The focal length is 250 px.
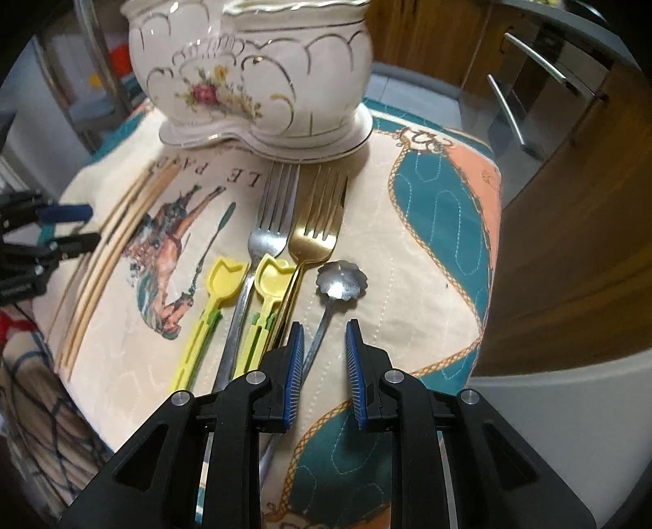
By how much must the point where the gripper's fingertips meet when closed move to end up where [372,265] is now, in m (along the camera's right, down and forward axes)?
(0.025, -0.038, 0.012)

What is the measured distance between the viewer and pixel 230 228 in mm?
150

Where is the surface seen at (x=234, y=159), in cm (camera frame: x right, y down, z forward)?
(-7.2, -8.5, 17.3)

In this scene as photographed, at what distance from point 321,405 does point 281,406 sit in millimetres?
49

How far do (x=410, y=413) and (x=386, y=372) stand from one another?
2.0 centimetres

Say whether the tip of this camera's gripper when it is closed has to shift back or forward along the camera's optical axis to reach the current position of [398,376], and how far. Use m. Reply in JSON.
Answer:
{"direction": "back", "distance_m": 0.050}

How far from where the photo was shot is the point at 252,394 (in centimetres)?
7.2

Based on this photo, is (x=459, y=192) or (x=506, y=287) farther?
(x=506, y=287)

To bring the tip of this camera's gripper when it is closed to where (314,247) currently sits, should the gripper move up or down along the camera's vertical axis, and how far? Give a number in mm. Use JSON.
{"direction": "up", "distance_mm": 49}

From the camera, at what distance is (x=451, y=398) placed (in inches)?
2.74

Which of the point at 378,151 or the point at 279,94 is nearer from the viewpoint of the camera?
the point at 279,94

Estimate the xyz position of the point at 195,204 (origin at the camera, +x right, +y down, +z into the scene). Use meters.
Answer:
(-0.092, -0.045, 0.156)

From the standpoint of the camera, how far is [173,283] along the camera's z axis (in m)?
0.13

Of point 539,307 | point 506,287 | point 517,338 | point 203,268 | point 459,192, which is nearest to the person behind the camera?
point 203,268

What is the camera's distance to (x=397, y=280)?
138mm

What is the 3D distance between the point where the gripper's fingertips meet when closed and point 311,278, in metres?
0.03

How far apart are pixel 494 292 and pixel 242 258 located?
56.6 cm

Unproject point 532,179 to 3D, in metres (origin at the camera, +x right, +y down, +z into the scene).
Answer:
(0.459, -0.199, 0.390)

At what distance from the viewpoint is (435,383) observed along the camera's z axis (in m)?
0.12

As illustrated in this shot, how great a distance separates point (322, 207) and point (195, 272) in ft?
0.29

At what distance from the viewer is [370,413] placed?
6.8 centimetres

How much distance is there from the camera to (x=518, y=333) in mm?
358

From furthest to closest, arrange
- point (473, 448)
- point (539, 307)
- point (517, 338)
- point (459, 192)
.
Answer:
point (517, 338), point (539, 307), point (459, 192), point (473, 448)

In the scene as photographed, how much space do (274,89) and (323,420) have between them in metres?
0.17

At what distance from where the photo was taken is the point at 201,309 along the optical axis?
129 millimetres

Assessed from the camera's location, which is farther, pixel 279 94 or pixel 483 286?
pixel 483 286

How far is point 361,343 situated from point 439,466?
0.06 meters
